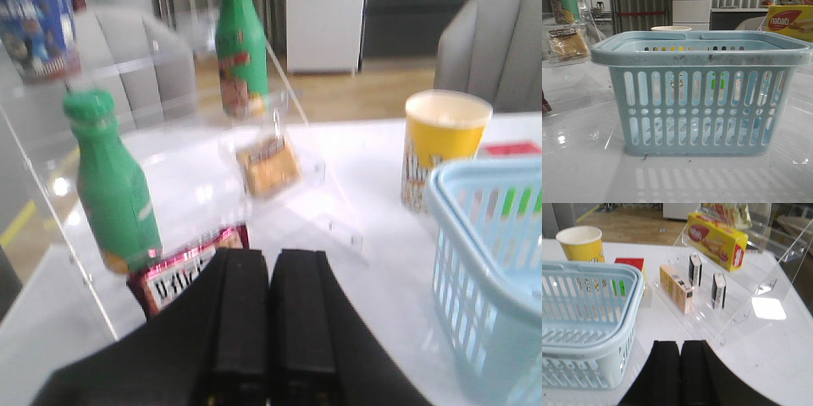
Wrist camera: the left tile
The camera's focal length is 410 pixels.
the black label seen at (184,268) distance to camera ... 445 mm.
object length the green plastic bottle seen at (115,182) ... 193 mm.
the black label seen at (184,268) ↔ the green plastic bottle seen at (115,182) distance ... 117 mm.
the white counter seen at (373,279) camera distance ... 578 mm.
